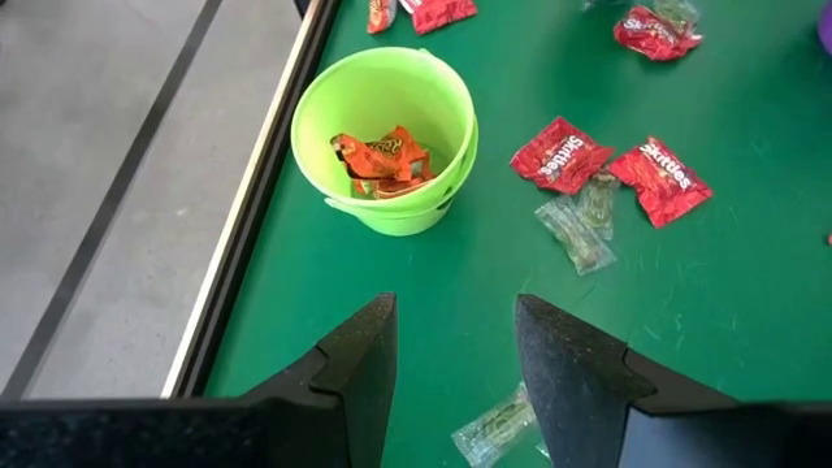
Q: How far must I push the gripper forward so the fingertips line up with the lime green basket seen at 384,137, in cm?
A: Along the gripper's pointing direction, the lime green basket seen at 384,137 lies ahead of the fingertips by 33.5 centimetres.
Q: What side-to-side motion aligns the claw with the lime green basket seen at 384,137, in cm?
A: The lateral shift required before the jaws line up with the lime green basket seen at 384,137 is 4.7 centimetres left.
